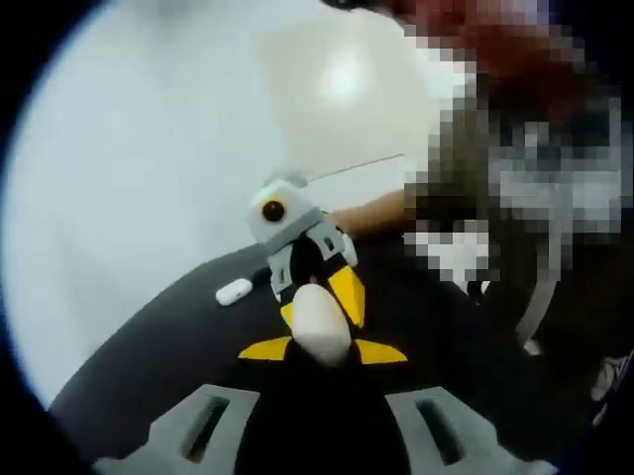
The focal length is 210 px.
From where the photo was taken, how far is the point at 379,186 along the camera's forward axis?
69.3cm

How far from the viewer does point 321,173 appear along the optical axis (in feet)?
2.220

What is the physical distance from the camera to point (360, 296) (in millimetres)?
152

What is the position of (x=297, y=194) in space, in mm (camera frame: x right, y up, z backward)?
(-26, 51, -209)

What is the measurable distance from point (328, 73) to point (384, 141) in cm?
32.5

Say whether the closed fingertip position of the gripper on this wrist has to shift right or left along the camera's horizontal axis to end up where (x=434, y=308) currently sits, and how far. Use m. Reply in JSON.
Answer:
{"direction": "right", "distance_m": 0.091}

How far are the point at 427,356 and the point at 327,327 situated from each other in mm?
66

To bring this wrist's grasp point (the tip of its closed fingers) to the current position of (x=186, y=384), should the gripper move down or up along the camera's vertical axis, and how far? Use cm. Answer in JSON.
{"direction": "down", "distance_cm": 7.5}

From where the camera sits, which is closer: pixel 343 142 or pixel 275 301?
pixel 275 301

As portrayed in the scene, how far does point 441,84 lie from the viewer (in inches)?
21.76

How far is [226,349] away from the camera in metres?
0.170

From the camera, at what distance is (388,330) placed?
141mm

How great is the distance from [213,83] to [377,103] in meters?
0.628

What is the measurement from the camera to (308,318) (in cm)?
11.1

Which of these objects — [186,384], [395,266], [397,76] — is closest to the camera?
[186,384]

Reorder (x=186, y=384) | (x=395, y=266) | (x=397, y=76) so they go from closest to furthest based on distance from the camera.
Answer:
1. (x=186, y=384)
2. (x=395, y=266)
3. (x=397, y=76)

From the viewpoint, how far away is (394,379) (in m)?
0.066

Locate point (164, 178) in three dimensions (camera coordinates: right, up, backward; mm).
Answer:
(-634, 261, -629)

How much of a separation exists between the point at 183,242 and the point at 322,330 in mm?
809

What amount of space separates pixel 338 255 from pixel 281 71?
74.7cm

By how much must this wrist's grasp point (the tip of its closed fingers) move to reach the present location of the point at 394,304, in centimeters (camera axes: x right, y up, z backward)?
(6.4, -0.2, -4.5)

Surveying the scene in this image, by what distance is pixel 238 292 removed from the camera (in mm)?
287

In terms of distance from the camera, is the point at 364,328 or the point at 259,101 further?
the point at 259,101

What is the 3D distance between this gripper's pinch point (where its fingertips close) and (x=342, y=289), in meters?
0.038

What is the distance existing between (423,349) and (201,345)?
0.219 meters

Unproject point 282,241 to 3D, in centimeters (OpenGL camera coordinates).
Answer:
(-4.5, 0.2, -22.7)

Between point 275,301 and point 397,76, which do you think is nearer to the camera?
point 275,301
